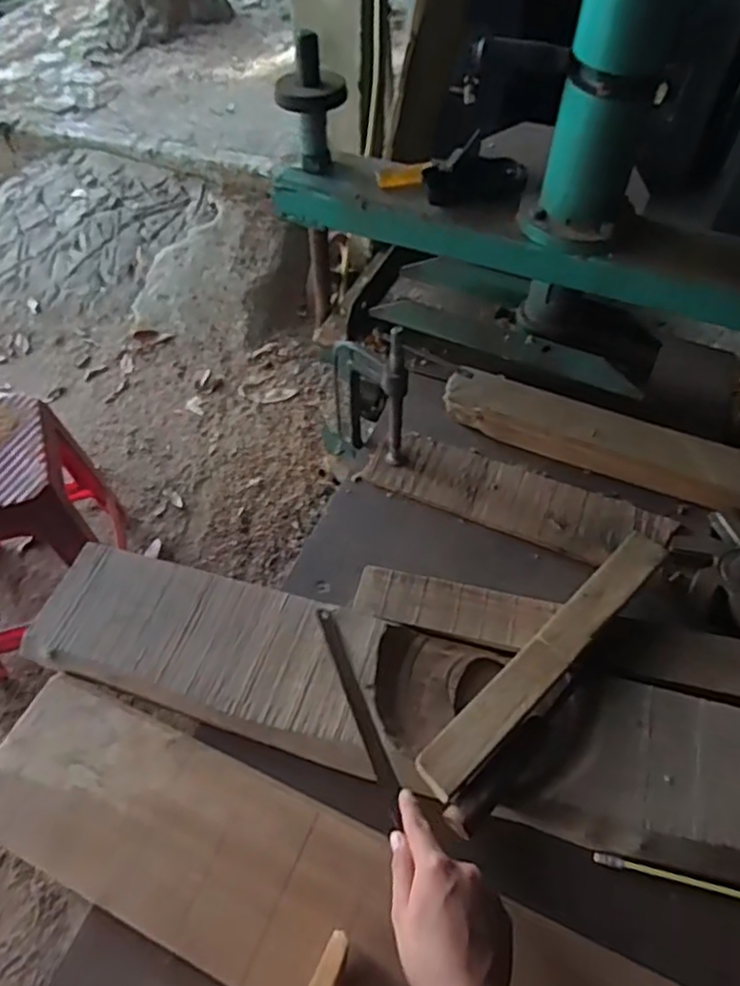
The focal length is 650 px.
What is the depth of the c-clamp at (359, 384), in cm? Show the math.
Opposite edges: (399, 327), (389, 464)
Actual size: about 15.0 cm
Size in the image = sqrt((399 - 389)^2 + (464 - 327)^2) = 137 px
Distance = focal length * actual size / size in the image = 650 * 15.0 / 137 = 71.2 cm
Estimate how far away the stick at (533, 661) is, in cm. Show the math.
Opposite edges: (658, 545), (427, 785)
Actual size: about 29.2 cm
Size in the image = sqrt((658 - 427)^2 + (785 - 545)^2) = 333 px
Distance = focal length * actual size / size in the image = 650 * 29.2 / 333 = 57.0 cm
